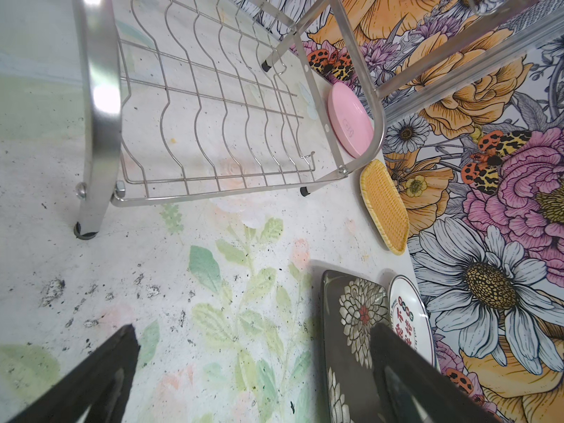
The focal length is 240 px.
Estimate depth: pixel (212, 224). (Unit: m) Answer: Approximately 0.264 m.
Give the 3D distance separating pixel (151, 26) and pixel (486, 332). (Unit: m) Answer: Roughly 0.881 m.
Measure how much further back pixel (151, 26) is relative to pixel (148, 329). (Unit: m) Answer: 0.077 m.
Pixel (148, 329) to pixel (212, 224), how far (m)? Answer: I get 0.112 m.
